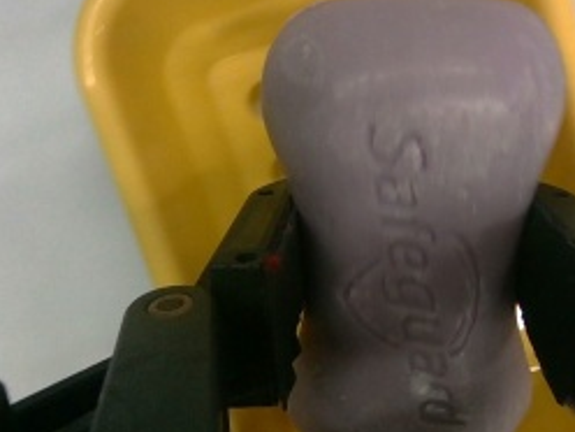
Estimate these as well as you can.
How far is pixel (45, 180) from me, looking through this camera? 14.0 centimetres
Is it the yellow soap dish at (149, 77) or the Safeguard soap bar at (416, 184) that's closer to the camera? the Safeguard soap bar
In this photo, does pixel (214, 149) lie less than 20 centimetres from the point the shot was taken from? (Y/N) Y
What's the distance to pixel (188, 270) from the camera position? 10.2 centimetres
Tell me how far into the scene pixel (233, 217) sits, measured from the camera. 11.8 centimetres
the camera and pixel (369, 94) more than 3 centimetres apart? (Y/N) Y
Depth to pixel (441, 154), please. 6.9 centimetres
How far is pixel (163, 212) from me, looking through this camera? 10.0 centimetres
